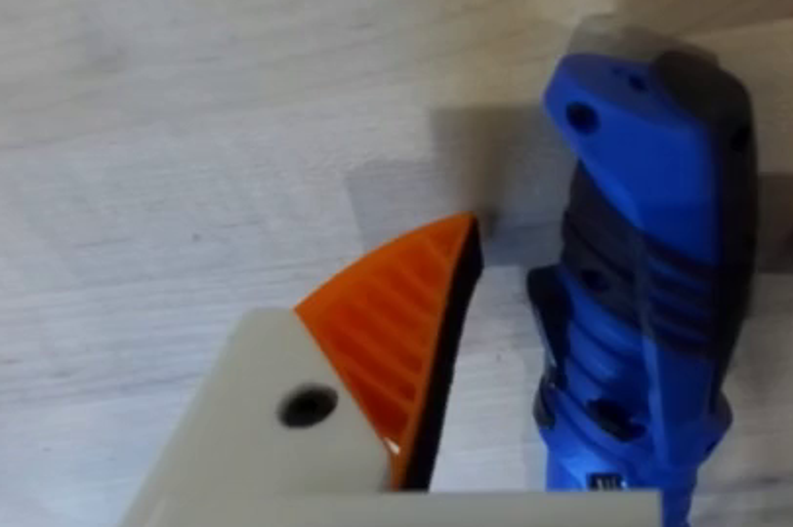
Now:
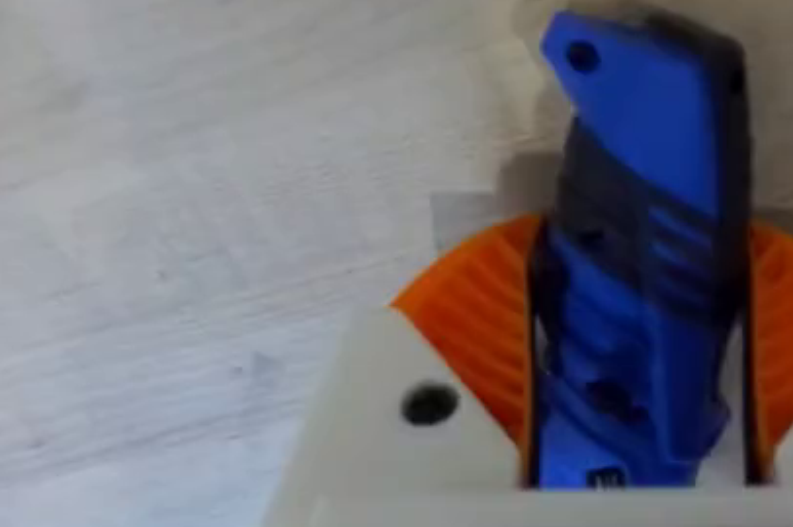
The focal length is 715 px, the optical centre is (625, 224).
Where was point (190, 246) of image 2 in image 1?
[224, 215]
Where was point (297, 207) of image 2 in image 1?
[337, 190]
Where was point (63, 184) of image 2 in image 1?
[96, 144]
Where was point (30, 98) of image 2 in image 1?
[64, 58]
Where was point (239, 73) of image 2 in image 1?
[288, 56]
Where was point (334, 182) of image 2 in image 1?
[378, 170]
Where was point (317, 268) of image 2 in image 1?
[352, 246]
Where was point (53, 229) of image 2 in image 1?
[84, 185]
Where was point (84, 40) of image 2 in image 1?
[125, 7]
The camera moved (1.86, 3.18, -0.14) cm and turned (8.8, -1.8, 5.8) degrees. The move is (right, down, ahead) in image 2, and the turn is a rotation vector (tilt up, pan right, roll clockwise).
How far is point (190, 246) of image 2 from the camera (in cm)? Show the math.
In image 1: (224, 215)
Lens distortion: small
Without the rotation = (224, 215) rotated by (-8.8, 1.8, -5.8) degrees = (254, 364)
Parallax in y = 364 − 246 = 118 px
Pixels from centre = 364 − 224 = 140 px
Depth = (focal length × move down − pixels from centre × move ahead) / parallax = (715 × 3.18 − 140 × (-0.14)) / 118 = (2273.7 − (-19.6)) / 118 = 2293.3 / 118 = 19.4 cm
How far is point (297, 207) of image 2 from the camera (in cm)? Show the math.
In image 1: (337, 190)
Lens distortion: small
Without the rotation = (337, 190) rotated by (-8.8, 1.8, -5.8) degrees = (364, 328)
Parallax in y = 328 − 207 = 121 px
Pixels from centre = 328 − 224 = 104 px
Depth = (focal length × move down − pixels from centre × move ahead) / parallax = (715 × 3.18 − 104 × (-0.14)) / 121 = (2273.7 − (-14.56)) / 121 = 2288.26 / 121 = 18.9 cm
